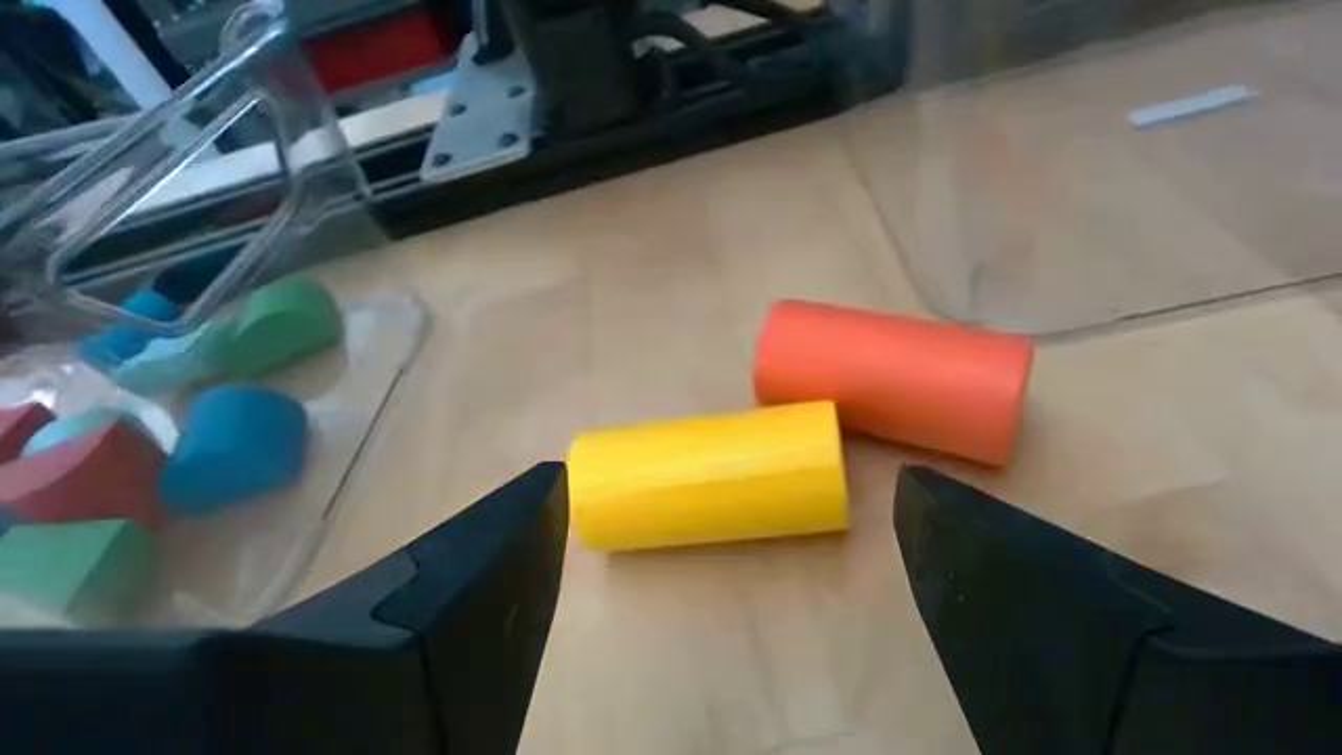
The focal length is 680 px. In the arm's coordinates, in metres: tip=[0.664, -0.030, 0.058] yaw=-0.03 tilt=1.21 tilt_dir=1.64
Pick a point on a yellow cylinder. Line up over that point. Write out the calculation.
Yellow cylinder: pixel (711, 477)
Where the gripper would land: (787, 649)
Gap right in the picture ≈ -0.009 m
Gap up in the picture ≈ 0.028 m
Picture right, in the arm's axes = (cos(yaw), sin(yaw)) = (cos(-0.03), sin(-0.03)) = (1.000, -0.030)
Picture up, in the arm's axes = (-sin(yaw), cos(yaw)) = (0.030, 1.000)
Move = gap right · picture right + gap up · picture up = -0.009 · (1.000, -0.030) + 0.028 · (0.030, 1.000) = (-0.008, 0.028) m
Target = tip + move = (0.664, -0.030) + (-0.008, 0.028) = (0.656, -0.002) m
Length of the move = √((-0.008)² + 0.028²) = 0.029 m
Lined up already (within 0.02 m)? 0.029 ≥ 0.02, so no
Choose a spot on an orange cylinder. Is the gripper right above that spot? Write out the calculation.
Orange cylinder: pixel (900, 378)
Where the gripper would land: (787, 649)
Gap right in the picture ≈ 0.036 m
Gap up in the picture ≈ 0.046 m
Picture right, in the arm's axes = (cos(yaw), sin(yaw)) = (cos(-0.03), sin(-0.03)) = (1.000, -0.030)
Picture up, in the arm's axes = (-sin(yaw), cos(yaw)) = (0.030, 1.000)
Move = gap right · picture right + gap up · picture up = 0.036 · (1.000, -0.030) + 0.046 · (0.030, 1.000) = (0.037, 0.045) m
Target = tip + move = (0.664, -0.030) + (0.037, 0.045) = (0.701, 0.015) m
Length of the move = √(0.037² + 0.045²) = 0.058 m
Lined up (within 0.02 m)? 0.058 ≥ 0.02, so no
